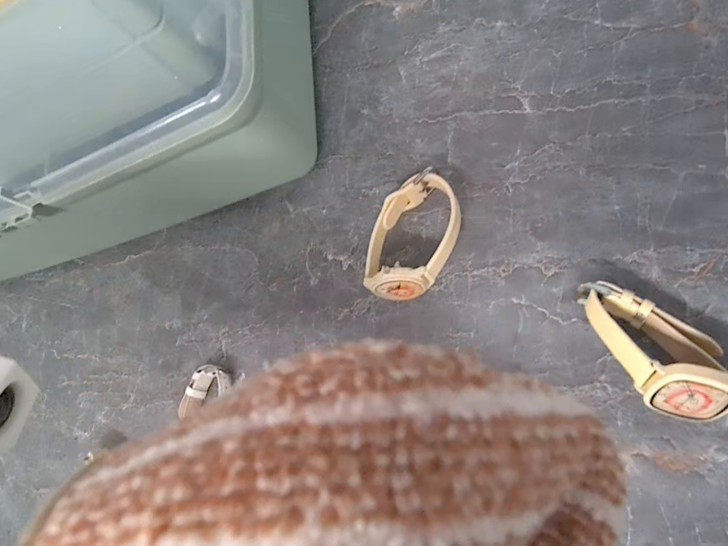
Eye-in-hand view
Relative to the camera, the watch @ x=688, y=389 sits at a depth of 24.6 cm.
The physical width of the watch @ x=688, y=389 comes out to 3.6 cm.
